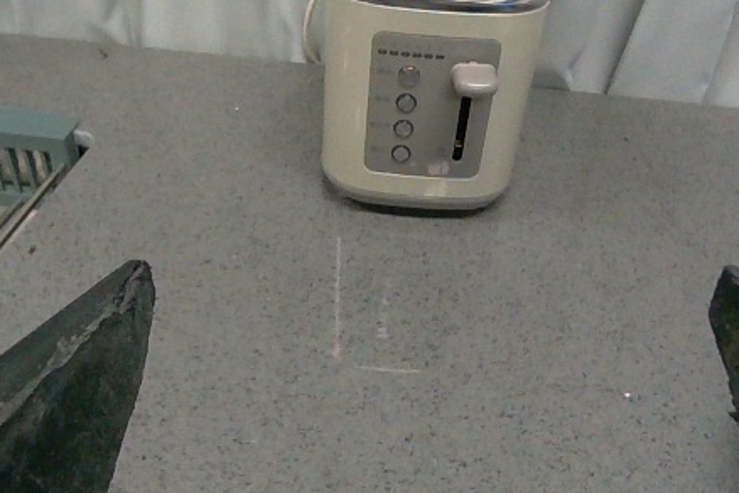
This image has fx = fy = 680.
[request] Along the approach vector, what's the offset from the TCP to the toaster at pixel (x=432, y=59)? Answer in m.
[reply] 0.334 m.
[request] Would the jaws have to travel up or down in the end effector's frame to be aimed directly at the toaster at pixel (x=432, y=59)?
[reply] The gripper should go down.
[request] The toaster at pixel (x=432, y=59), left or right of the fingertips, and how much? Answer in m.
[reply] Should be 0.035 m right.
